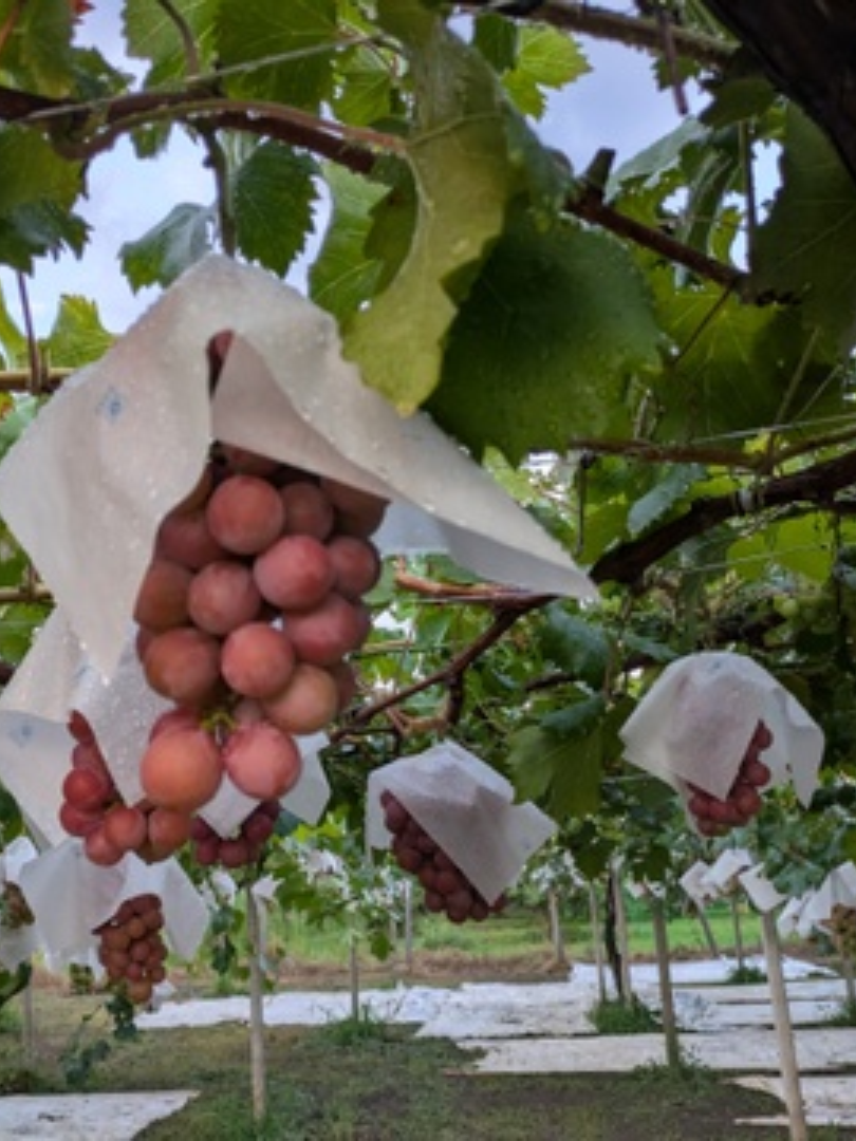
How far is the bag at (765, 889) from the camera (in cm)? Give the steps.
Edges: (745, 871), (776, 909)
Real size ≈ 18.9 cm
Size in the image = √((776 − 745)² + (909 − 871)²) = 49 px
Focal length ≈ 1100 px
Depth = focal length × real size / size in the image = 1100 × 18.9 / 49 = 424.3 cm
